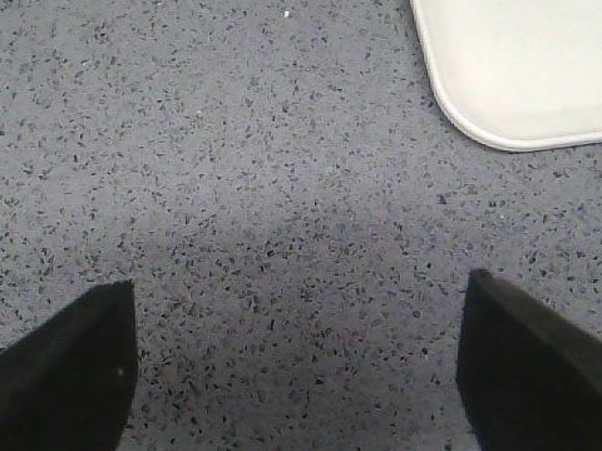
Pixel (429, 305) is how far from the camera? It's roughly 238 millimeters from the lens.
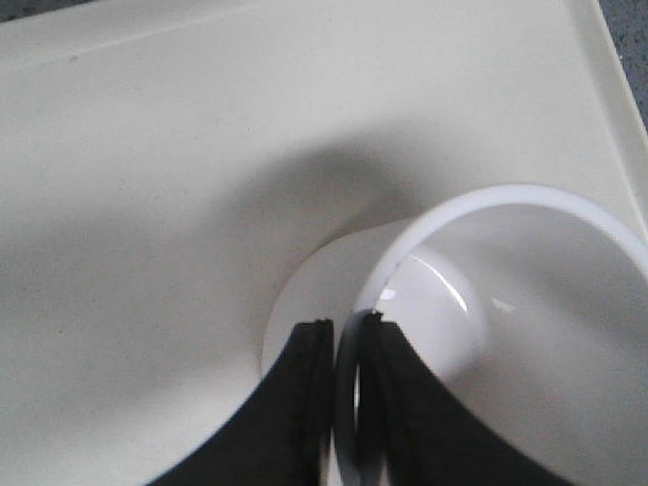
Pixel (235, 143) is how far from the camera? It's roughly 201 millimeters from the lens.
